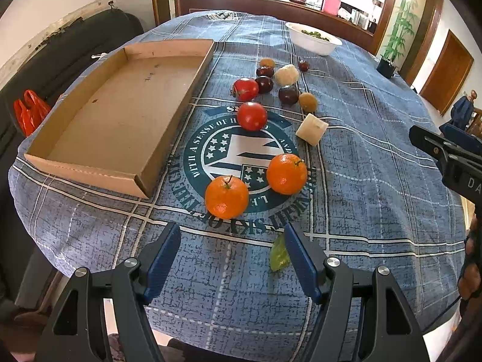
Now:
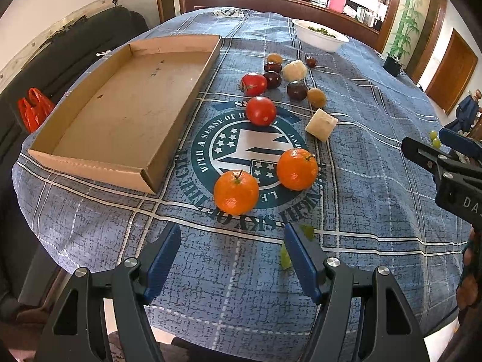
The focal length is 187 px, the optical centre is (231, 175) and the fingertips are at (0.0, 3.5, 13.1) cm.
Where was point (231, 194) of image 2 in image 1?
[222, 199]
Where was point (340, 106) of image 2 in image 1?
[332, 110]
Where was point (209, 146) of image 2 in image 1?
[200, 151]
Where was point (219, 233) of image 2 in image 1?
[210, 237]
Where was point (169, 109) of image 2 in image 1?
[163, 115]
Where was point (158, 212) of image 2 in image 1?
[151, 216]
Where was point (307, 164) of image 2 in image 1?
[296, 169]
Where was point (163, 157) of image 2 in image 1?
[156, 162]
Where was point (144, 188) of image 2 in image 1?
[138, 193]
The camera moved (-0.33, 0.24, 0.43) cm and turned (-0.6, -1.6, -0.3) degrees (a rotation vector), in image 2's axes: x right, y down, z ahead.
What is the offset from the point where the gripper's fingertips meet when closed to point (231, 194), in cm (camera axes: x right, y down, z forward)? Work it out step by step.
In image 1: (222, 199)
Lens distortion: small
With the camera's turn undone = (222, 199) rotated by (0.6, 1.6, 0.3) degrees = (227, 197)
Parallax in x = 227 - 231 = -4 px, too small to triangulate
Depth ≈ 12.9 cm
Right of the camera = (x - centre x) · depth / focal length = (231 - 231) · 12.9 / 187 = 0.0 cm
Down from the camera = (y - centre y) · depth / focal length = (194 - 175) · 12.9 / 187 = 1.3 cm
Offset = (right, down, depth) - fingertips = (0.0, 1.3, 12.9) - (0.0, 3.5, 13.1) = (0.0, -2.2, -0.2) cm
Would the fingertips close on that exact spot? no
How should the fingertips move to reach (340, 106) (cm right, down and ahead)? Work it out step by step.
In image 1: (332, 110)
Lens distortion: too large to triangulate
Depth ≈ 22.1 cm
Right of the camera ≈ 15.5 cm
Down from the camera ≈ -9.8 cm
Offset = (right, down, depth) - fingertips = (15.5, -9.8, 22.1) - (0.0, 3.5, 13.1) = (15.5, -13.3, 9.0) cm
Would the fingertips close on that exact spot? no
